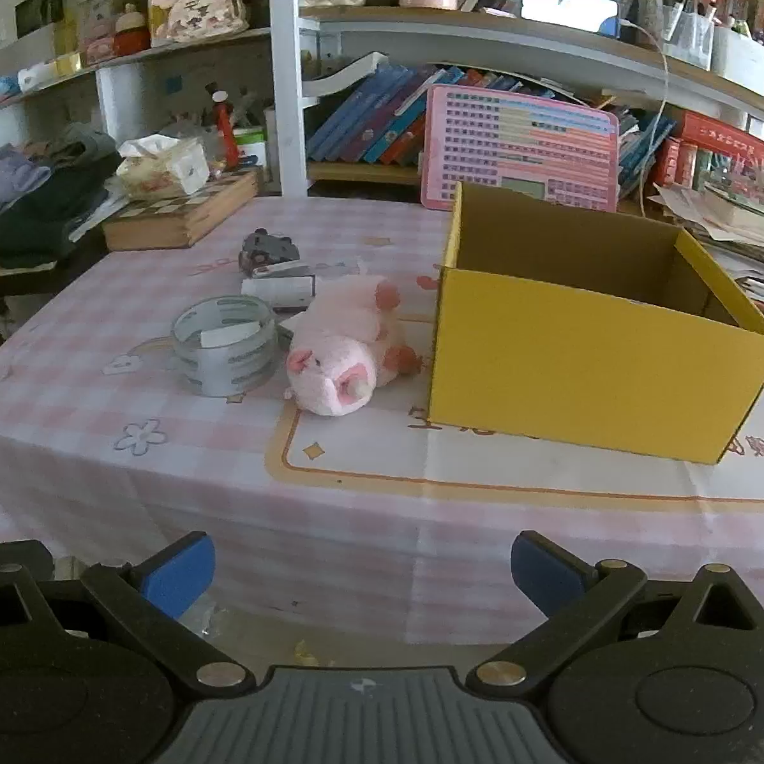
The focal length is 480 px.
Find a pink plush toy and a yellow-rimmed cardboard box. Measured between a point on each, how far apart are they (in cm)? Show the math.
Pink plush toy: at (349, 347), depth ≈ 30.8 cm
Yellow-rimmed cardboard box: at (583, 327), depth ≈ 25.4 cm
Gap in the image plane ≈ 13.8 cm
Depth gap = 30.8 - 25.4 = 5.4 cm
Total distance = √(gap in the image plane² + depth gap²) = √(13.8² + 5.4²) = 14.8 cm
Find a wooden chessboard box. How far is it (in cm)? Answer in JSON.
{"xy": [168, 223], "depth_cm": 56.1}
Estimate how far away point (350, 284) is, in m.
0.331
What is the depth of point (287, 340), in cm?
40.5
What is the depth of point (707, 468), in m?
0.294
